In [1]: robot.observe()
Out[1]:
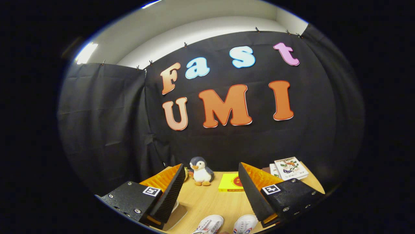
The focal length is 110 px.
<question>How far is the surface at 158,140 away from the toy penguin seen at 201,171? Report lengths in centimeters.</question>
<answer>69.9 cm.</answer>
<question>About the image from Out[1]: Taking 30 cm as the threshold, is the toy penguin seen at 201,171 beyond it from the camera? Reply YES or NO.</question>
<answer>YES.</answer>
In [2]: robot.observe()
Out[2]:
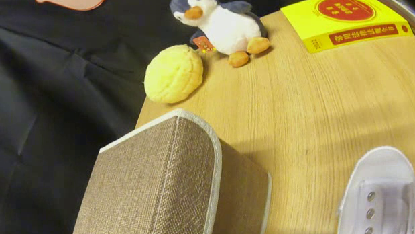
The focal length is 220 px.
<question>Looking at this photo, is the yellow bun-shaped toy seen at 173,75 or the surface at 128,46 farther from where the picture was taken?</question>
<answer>The surface at 128,46.</answer>
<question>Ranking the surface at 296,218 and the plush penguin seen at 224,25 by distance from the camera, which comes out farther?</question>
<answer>The plush penguin seen at 224,25.</answer>
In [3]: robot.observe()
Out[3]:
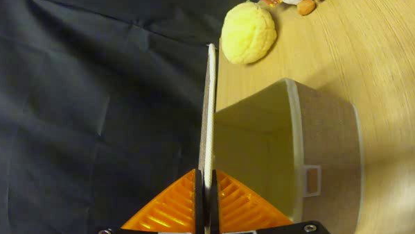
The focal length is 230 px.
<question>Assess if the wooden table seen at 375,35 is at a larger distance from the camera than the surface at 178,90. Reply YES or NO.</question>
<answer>NO.</answer>
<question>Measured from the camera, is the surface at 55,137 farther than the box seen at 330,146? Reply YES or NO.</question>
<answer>YES.</answer>
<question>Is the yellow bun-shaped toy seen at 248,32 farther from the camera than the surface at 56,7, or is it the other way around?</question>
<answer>The surface at 56,7.</answer>
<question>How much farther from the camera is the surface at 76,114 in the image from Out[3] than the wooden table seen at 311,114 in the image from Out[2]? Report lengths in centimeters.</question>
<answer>52.0 cm.</answer>
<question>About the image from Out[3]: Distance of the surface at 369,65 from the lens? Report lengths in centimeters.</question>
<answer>30.2 cm.</answer>
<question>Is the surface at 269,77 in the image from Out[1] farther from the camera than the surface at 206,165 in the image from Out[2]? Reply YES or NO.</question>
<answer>YES.</answer>
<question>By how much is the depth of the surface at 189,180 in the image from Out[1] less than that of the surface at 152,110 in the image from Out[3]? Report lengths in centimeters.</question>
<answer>36.2 cm.</answer>
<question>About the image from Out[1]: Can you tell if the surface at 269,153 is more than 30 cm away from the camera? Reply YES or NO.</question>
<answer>YES.</answer>
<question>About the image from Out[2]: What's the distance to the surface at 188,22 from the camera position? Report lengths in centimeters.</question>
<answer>44.3 cm.</answer>
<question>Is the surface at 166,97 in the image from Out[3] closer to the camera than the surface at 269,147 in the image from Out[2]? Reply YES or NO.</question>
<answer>NO.</answer>
